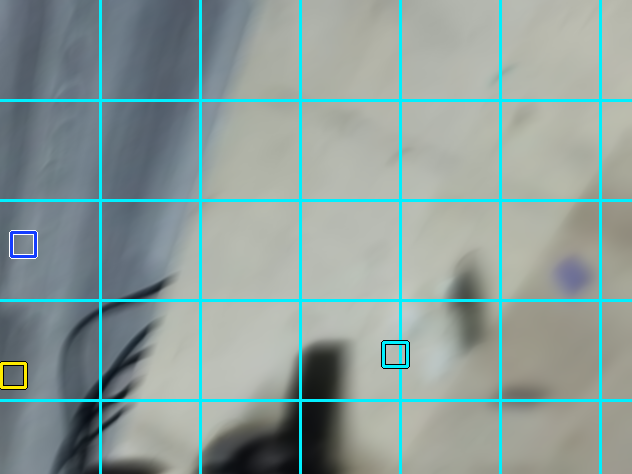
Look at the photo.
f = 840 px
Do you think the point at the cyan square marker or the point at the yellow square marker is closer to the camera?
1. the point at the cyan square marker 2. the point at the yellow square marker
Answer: 1. the point at the cyan square marker
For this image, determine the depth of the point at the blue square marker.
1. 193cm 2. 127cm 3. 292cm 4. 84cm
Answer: 1. 193cm
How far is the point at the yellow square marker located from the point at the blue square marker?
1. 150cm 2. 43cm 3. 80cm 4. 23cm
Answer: 2. 43cm
